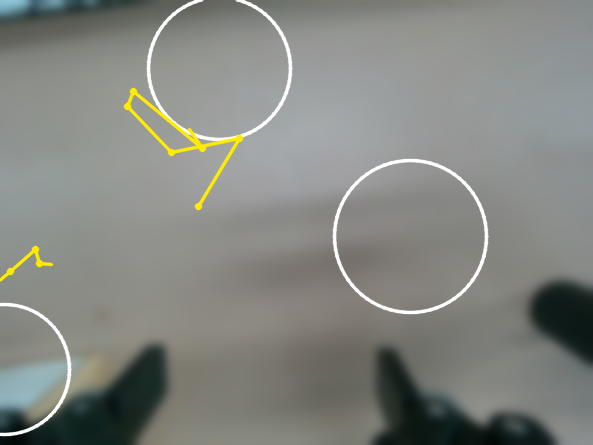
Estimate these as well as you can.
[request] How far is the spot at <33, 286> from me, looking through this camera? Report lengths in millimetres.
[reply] 568 mm
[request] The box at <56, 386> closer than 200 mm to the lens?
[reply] no
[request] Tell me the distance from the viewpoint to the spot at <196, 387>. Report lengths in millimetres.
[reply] 594 mm
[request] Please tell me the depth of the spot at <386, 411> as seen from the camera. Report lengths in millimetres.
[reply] 130 mm
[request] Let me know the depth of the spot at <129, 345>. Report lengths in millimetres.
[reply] 583 mm
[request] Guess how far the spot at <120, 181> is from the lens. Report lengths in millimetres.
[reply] 543 mm
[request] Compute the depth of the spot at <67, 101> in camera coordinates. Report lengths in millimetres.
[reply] 525 mm
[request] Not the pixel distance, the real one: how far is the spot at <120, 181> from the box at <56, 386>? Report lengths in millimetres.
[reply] 300 mm
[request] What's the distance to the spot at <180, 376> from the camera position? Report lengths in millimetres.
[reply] 591 mm
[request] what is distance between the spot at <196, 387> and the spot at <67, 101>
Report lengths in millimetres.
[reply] 491 mm
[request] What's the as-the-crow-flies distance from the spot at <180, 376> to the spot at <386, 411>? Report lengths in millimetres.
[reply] 547 mm
